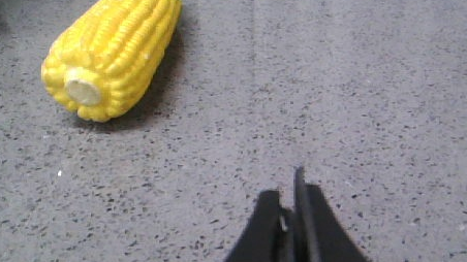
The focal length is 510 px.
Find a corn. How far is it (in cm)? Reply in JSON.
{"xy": [100, 64], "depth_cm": 24.9}
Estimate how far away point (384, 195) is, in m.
0.229
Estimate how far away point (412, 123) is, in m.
0.280
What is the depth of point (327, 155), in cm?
25.3
